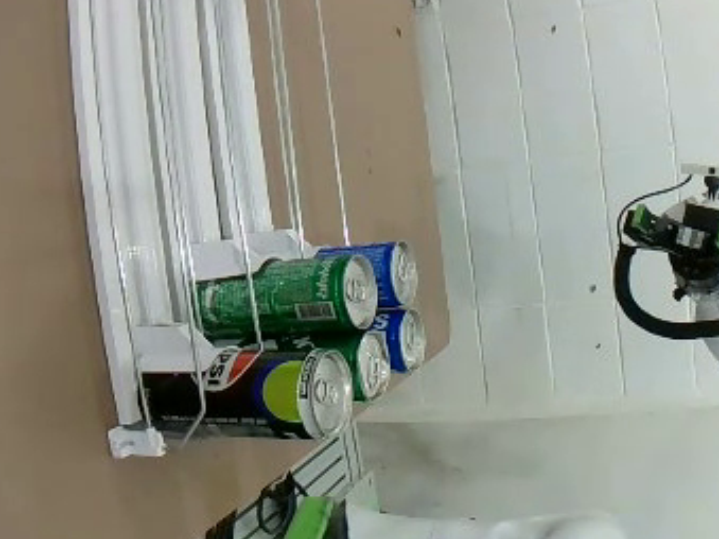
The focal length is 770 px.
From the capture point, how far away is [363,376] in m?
0.51

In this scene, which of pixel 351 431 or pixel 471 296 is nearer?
pixel 351 431

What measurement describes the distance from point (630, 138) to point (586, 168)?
13.6 cm

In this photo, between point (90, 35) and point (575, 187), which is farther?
point (575, 187)

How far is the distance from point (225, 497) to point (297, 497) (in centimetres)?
36.5

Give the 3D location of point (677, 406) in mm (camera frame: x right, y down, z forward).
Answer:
(804, 351, 1820)

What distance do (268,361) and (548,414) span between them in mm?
1662

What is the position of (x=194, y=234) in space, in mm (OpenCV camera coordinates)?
(-125, -26, 573)

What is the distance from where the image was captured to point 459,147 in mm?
2011

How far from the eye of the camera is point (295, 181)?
72.2 cm

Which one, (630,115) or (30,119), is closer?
(30,119)

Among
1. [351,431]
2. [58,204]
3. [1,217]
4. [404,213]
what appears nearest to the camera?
[1,217]

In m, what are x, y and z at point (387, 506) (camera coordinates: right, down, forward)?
(0.075, 0.718, 2.263)

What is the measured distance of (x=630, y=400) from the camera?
73.70 inches

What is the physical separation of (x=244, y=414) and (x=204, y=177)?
214 mm

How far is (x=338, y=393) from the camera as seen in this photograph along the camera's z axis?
1.514ft

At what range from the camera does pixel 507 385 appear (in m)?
2.03

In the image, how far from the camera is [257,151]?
0.66 meters

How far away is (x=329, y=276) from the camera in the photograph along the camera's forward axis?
502 mm

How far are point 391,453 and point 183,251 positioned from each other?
5.746 ft

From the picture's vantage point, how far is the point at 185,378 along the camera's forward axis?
0.49 metres

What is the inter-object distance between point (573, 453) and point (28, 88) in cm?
181.6

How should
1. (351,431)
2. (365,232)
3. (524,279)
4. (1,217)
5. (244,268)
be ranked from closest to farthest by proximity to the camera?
(1,217) → (244,268) → (365,232) → (351,431) → (524,279)
